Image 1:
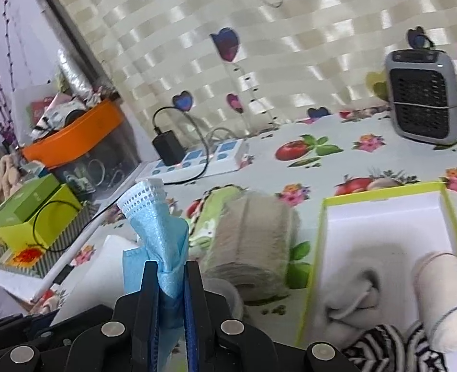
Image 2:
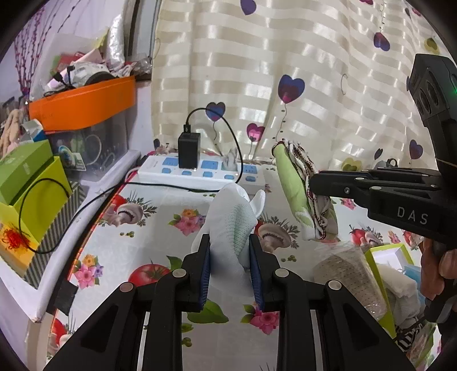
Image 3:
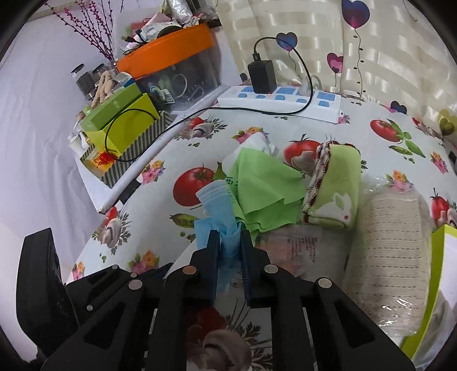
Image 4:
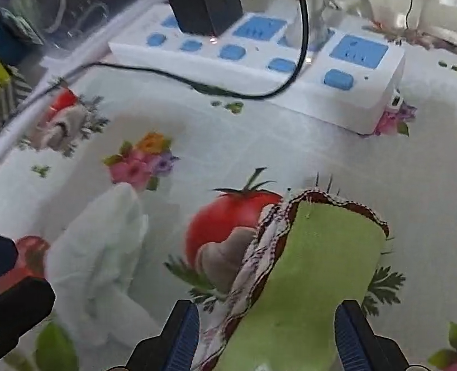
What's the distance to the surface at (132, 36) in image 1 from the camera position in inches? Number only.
18.1
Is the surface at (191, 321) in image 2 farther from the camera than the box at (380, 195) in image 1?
nope
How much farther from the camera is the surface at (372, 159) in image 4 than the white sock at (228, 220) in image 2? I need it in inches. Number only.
2.6
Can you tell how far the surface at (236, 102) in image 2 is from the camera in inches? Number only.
12.5
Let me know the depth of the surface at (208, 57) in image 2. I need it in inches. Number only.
9.9
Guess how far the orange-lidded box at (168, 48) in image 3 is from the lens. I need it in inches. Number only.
9.0
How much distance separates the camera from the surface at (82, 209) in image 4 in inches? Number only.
7.6
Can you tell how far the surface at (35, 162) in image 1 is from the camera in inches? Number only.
22.3
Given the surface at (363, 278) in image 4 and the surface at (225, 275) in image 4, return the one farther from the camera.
surface at (225, 275) in image 4
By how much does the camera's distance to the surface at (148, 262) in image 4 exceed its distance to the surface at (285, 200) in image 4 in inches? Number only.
1.3
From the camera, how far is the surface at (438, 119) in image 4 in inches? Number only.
6.7
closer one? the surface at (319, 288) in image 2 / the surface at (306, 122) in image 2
surface at (319, 288) in image 2
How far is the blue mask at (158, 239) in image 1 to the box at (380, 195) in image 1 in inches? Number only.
9.2
